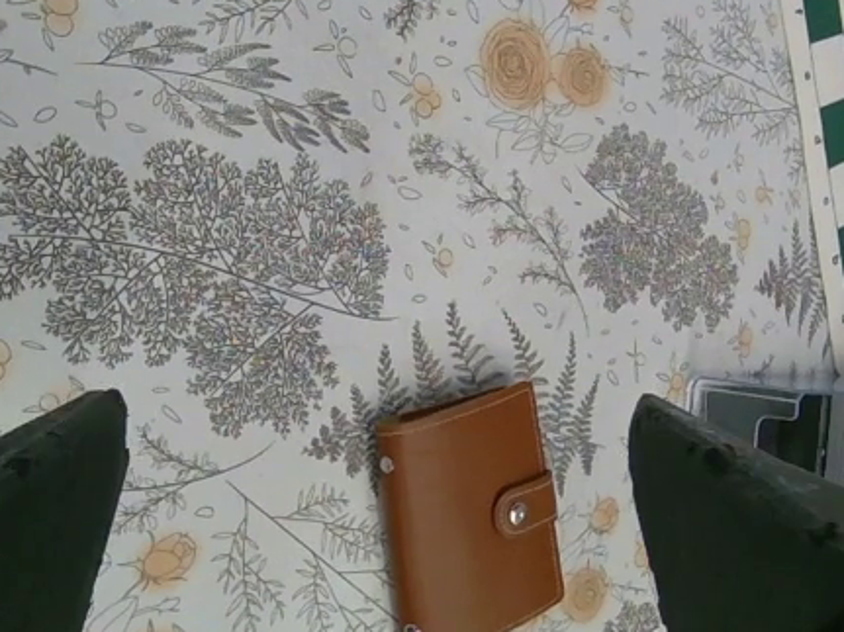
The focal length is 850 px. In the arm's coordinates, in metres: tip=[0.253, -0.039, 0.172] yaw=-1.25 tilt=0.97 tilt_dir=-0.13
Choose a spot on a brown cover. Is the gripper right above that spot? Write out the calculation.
Brown cover: at (461, 449)
Where the gripper would land: (120, 341)
Gap right in the picture ≈ 0.133 m
Gap up in the picture ≈ -0.048 m
Picture right, in the arm's axes = (cos(yaw), sin(yaw)) = (cos(-1.25), sin(-1.25)) = (0.315, -0.949)
Picture up, in the arm's axes = (-sin(yaw), cos(yaw)) = (0.949, 0.315)
Move = gap right × picture right + gap up × picture up = 0.133 × (0.315, -0.949) + (-0.048) × (0.949, 0.315) = (-0.004, -0.141) m
Goal = tip + move = (0.253, -0.039) + (-0.004, -0.141) = (0.249, -0.180) m
Length of the move = √((-0.004)² + (-0.141)²) = 0.141 m
Lined up (within 0.02 m)? 0.141 ≥ 0.02, so no
